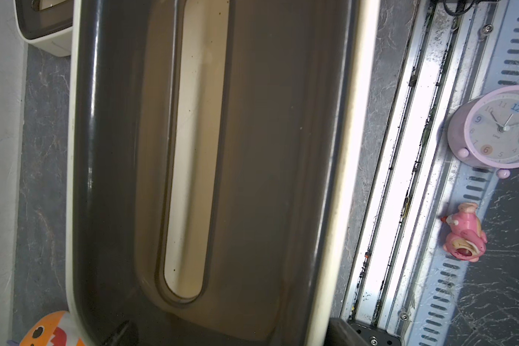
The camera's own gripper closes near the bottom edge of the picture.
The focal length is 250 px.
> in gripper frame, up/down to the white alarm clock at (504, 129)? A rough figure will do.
From the hand camera's perspective, the white alarm clock at (504, 129) is offset from the gripper centerline by 2 cm up.
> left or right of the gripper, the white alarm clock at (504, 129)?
Relative to the end effector, the white alarm clock at (504, 129) falls on the right.
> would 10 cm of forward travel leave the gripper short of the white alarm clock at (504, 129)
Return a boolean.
true
